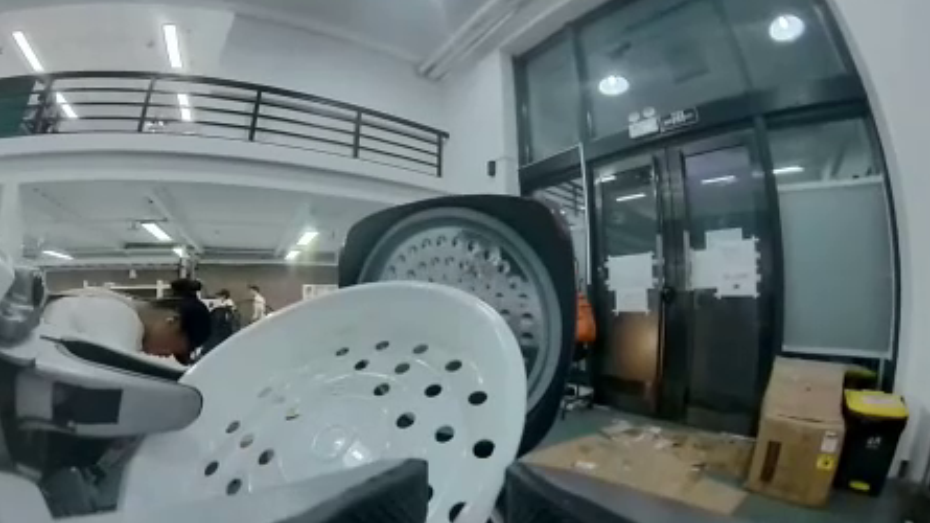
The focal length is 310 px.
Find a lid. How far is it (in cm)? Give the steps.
Position in the image: (473, 268)
Edges: (398, 205), (571, 361)
Size in the image = sqrt((571 - 398)^2 + (361 - 205)^2) = 233 px
Real size: about 21.8 cm
Depth = focal length * real size / size in the image = 310 * 21.8 / 233 = 29.0 cm
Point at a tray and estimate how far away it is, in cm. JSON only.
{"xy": [341, 398], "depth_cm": 16.7}
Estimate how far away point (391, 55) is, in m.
3.777
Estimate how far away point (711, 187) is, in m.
2.083
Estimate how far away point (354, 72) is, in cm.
350.9
